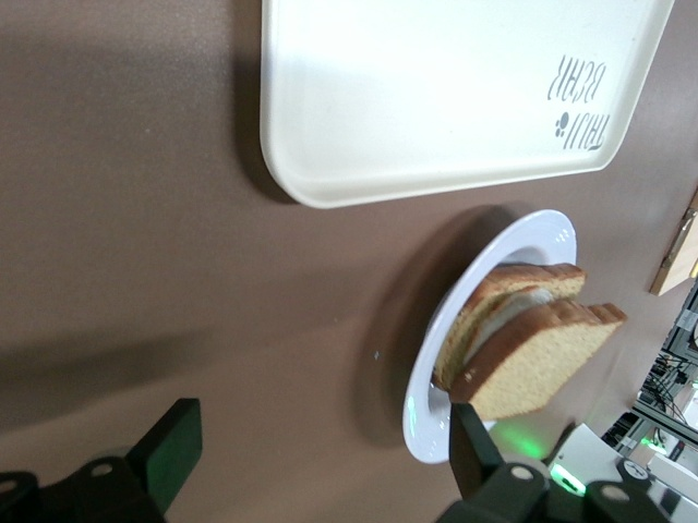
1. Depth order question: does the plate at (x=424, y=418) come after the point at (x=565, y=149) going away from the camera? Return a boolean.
False
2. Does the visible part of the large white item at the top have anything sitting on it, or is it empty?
It's empty
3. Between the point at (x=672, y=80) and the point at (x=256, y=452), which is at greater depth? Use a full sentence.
Seen from the camera, of the point at (x=672, y=80) and the point at (x=256, y=452) the further one is the point at (x=672, y=80).
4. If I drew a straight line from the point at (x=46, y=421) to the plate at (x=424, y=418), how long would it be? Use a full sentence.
Measured point to point, the point at (x=46, y=421) and the plate at (x=424, y=418) are 22.8 cm apart.
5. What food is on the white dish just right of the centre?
A sandwich made with sliced bread
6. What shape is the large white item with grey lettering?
Rectangular with rounded corners
